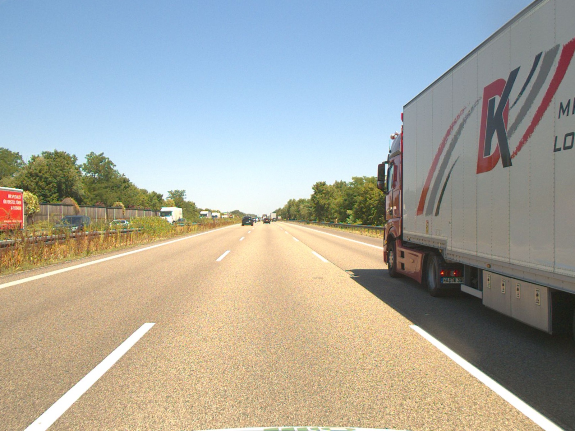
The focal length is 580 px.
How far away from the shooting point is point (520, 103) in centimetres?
749

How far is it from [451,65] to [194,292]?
6.18 meters

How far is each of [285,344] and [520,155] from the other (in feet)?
12.5

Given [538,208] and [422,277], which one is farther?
[422,277]

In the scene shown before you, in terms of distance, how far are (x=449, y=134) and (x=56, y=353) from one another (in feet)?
23.9

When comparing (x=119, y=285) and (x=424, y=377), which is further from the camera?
(x=119, y=285)

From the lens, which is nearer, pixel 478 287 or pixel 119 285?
pixel 478 287

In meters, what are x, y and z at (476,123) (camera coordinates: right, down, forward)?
(2.92, -1.36, 9.00)

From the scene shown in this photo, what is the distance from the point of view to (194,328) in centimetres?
771

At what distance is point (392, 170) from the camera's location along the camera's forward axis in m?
14.9

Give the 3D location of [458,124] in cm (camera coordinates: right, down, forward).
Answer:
(290, -147, 988)

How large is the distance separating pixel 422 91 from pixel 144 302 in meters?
6.88

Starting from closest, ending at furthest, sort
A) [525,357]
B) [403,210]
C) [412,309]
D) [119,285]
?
[525,357]
[412,309]
[119,285]
[403,210]

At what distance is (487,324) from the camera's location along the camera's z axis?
8228 millimetres

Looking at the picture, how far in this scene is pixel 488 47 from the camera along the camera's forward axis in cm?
859

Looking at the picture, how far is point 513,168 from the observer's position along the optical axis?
7.71 m

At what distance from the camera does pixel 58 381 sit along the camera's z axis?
5.18 metres

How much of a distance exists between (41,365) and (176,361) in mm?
1325

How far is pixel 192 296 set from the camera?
34.7 ft

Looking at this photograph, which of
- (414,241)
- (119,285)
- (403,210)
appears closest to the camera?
(119,285)

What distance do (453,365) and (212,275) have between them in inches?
363

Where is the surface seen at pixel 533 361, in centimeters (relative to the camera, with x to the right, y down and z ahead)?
(258, 146, 613)

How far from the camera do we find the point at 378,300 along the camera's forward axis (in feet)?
34.2
